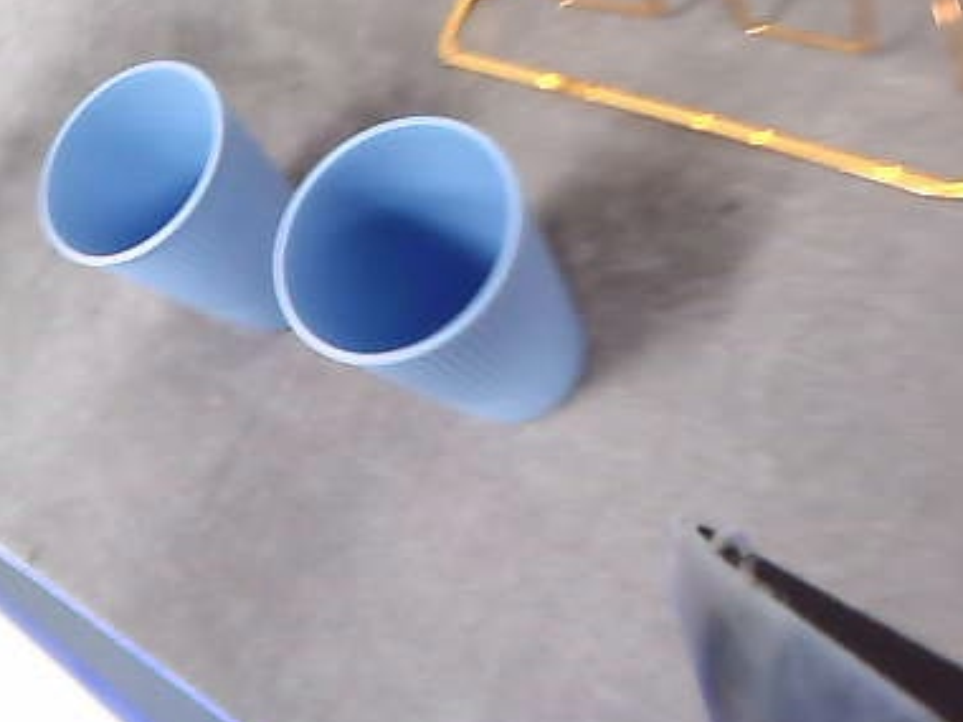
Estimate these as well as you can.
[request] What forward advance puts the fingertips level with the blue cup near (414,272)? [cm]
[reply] roughly 30 cm
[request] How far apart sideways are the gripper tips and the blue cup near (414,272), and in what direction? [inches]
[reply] 1 in right
